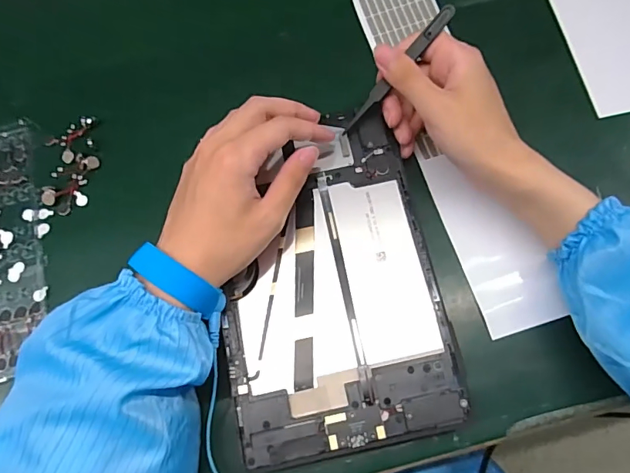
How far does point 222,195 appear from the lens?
0.902 ft

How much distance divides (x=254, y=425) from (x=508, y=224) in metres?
0.24

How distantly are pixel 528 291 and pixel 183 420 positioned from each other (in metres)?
0.25

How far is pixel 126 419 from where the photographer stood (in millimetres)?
237

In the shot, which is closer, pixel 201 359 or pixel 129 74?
pixel 201 359

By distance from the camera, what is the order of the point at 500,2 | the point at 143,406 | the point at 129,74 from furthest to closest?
the point at 129,74 → the point at 500,2 → the point at 143,406

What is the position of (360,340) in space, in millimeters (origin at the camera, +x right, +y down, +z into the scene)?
(31, 70, 295)

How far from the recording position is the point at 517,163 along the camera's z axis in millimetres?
292

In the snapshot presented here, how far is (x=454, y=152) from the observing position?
0.30 m

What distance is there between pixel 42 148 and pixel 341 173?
0.26m

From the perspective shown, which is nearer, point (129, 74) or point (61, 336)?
point (61, 336)

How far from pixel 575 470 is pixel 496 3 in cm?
100.2

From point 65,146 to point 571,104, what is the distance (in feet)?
1.39

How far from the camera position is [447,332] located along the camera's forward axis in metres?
0.29

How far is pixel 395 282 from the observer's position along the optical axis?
12.17 inches

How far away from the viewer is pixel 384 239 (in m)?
0.32

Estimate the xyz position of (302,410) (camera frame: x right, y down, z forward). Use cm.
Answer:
(-0.8, 11.3, 28.4)

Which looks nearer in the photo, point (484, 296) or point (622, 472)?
point (484, 296)

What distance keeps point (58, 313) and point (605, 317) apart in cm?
32.5

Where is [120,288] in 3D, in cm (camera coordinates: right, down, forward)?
(-11.6, 3.1, 27.2)

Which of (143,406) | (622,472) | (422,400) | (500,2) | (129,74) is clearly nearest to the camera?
(143,406)

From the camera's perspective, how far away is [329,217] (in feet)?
1.07

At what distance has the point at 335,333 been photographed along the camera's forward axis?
0.975ft
